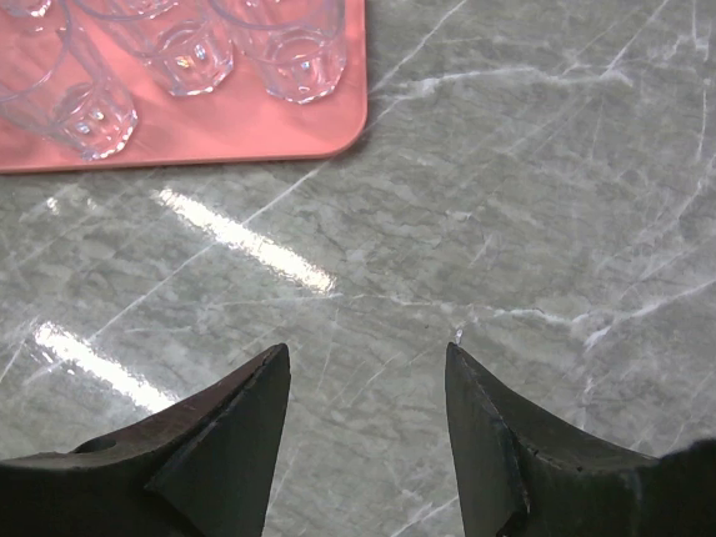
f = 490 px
### Depth reading at the tray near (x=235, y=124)? I need it in mm. Roughly is fine.
358 mm

### Is the tray located at the right of the gripper, in this picture?
no

